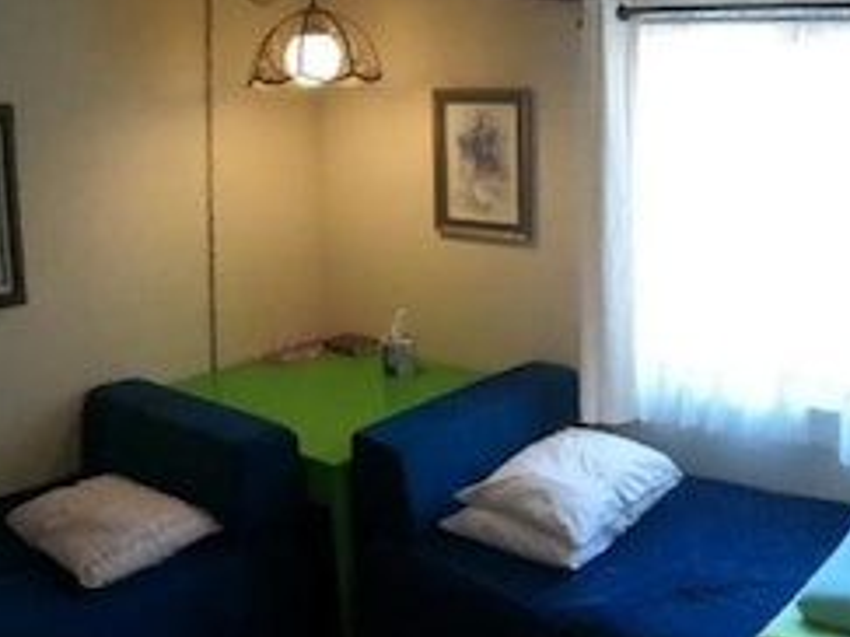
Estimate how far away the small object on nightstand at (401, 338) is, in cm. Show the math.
Endpoints: (398, 307), (406, 377)
Actual size ~ 26.8 cm
Apparent size = sqrt((406 - 398)**2 + (377 - 307)**2) = 70 px
Focal length ~ 1020 px
Distance = focal length * actual size / apparent size = 1020 * 26.8 / 70 = 390.5 cm
